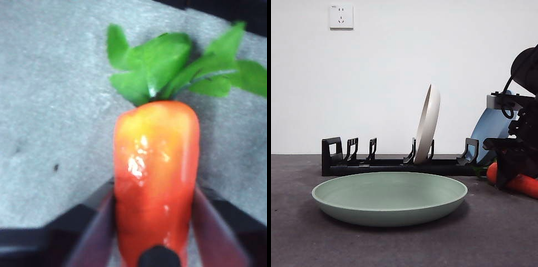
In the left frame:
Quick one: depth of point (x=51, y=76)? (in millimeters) approx. 154 millimeters
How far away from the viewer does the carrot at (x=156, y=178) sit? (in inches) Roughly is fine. approx. 4 inches
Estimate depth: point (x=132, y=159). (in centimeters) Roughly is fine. approx. 10 centimeters
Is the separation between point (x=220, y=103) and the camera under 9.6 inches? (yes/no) yes
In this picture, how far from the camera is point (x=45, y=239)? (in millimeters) approx. 84 millimeters
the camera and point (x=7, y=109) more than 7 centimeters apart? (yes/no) yes
